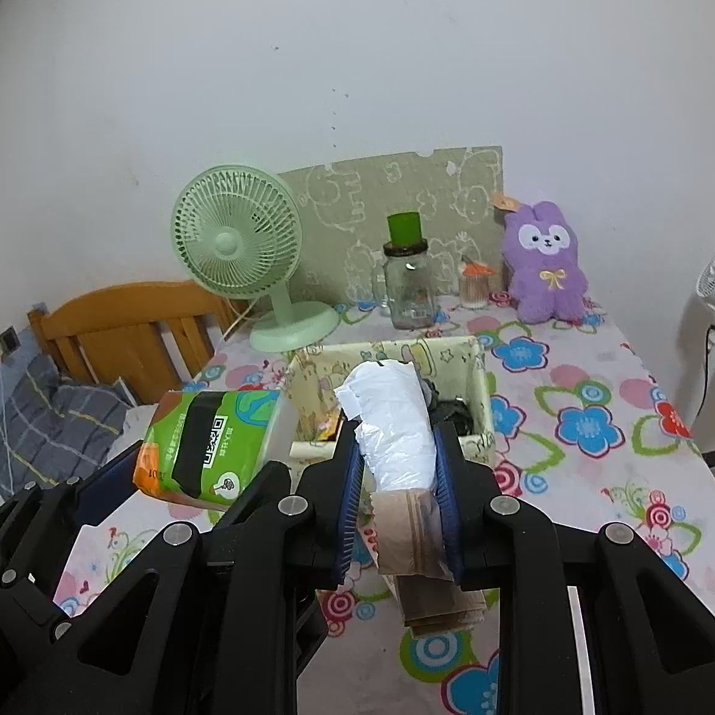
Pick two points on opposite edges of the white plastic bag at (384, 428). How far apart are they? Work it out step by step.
Physical span ≈ 2.3 cm
Edges: (356, 436), (428, 417)
Apparent span = √((428 - 356)² + (436 - 417)²) = 74 px
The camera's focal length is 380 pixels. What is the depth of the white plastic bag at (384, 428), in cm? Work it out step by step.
Distance from the camera = focal length · physical span / apparent span = 380 · 2.3 / 74 = 11.8 cm
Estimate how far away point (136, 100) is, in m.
0.58
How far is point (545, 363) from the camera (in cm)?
49.4
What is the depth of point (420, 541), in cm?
8.9
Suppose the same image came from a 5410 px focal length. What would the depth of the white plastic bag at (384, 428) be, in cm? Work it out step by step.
Distance from the camera = focal length · physical span / apparent span = 5410 · 2.3 / 74 = 168.1 cm
